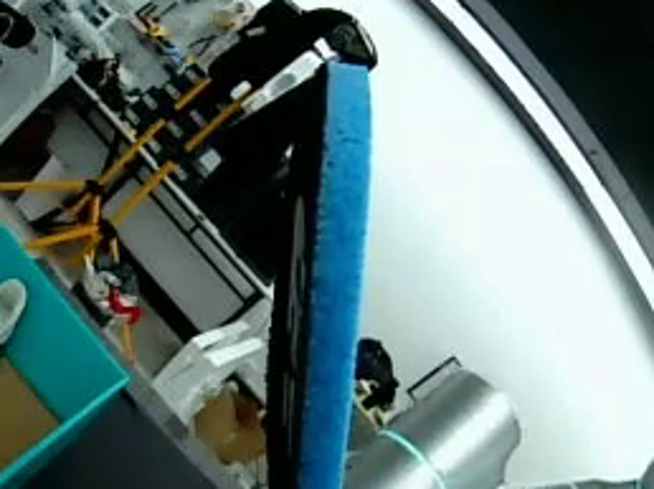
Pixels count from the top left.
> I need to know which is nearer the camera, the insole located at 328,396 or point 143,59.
The insole located at 328,396 is nearer the lens.
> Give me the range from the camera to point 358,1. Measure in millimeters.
About 3120 millimeters from the camera.
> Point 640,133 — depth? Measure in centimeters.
The depth is 264.3 centimeters.
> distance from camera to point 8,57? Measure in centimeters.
Point 8,57 sits about 236.2 centimeters away.
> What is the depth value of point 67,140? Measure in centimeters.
Maybe 312.2 centimeters.
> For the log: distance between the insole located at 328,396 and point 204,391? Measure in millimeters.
2621 millimeters or so.
